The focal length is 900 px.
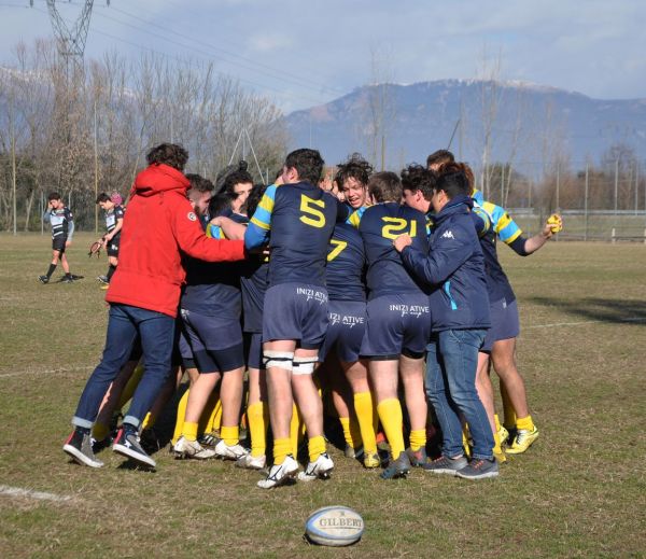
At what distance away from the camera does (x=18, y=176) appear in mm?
60938

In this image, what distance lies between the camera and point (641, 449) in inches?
277

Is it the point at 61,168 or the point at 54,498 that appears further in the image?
the point at 61,168

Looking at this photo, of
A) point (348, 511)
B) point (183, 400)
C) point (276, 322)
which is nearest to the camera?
point (348, 511)

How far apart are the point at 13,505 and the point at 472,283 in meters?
3.36

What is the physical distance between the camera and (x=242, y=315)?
6.82 m

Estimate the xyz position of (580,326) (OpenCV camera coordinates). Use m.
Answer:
(4.13, 0.76, 14.43)

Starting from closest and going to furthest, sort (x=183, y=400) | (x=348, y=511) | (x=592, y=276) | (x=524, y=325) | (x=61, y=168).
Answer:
1. (x=348, y=511)
2. (x=183, y=400)
3. (x=524, y=325)
4. (x=592, y=276)
5. (x=61, y=168)

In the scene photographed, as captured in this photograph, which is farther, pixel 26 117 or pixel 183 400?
pixel 26 117

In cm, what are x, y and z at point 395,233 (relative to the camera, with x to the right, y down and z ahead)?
(52, -33, 645)

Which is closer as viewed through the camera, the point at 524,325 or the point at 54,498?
the point at 54,498

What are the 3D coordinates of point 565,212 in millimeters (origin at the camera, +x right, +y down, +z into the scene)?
(16504, -4538, 61250)

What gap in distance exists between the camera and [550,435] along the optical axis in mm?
7500

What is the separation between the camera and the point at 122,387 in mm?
7094

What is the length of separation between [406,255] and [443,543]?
2.09 metres

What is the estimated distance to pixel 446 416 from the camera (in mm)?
6555

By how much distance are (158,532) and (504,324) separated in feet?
10.1

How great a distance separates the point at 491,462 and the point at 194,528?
223cm

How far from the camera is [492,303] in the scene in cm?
680

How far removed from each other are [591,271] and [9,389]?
68.3 feet

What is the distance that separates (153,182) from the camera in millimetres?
6422

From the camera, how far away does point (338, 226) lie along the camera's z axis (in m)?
6.56

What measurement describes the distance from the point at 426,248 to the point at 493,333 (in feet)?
2.93
